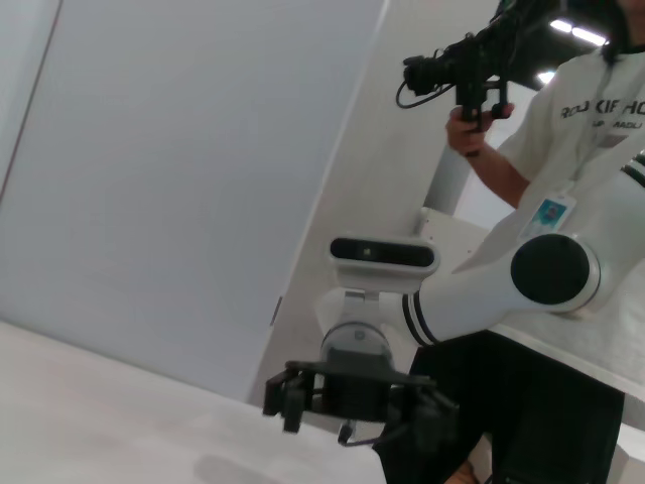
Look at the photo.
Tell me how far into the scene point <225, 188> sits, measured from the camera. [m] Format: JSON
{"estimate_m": 0.809}
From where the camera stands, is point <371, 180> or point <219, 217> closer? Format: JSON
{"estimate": "point <219, 217>"}
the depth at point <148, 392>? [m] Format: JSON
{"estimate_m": 0.754}
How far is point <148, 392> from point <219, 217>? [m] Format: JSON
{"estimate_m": 0.237}
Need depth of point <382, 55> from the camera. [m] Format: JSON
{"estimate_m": 1.867}
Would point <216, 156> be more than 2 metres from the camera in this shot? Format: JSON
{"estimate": false}
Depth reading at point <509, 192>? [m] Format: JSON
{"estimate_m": 1.167}
